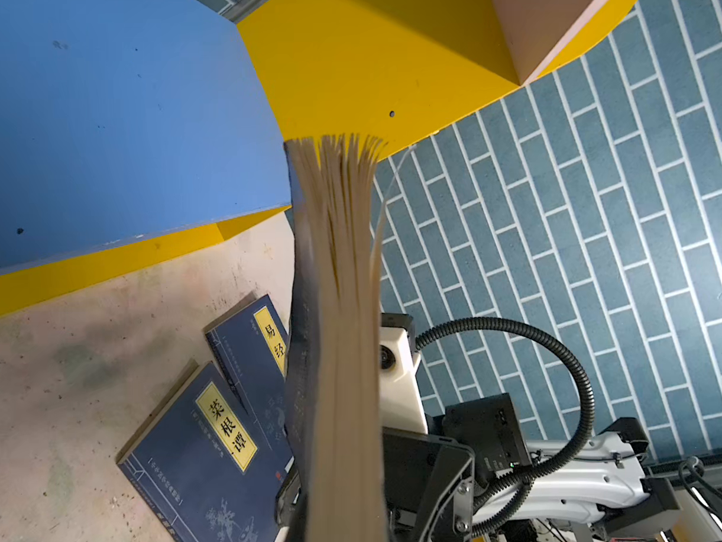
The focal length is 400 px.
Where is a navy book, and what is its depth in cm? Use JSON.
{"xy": [198, 463], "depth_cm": 38.2}
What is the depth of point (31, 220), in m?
0.178
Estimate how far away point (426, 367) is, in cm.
81.2
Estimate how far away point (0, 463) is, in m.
0.257
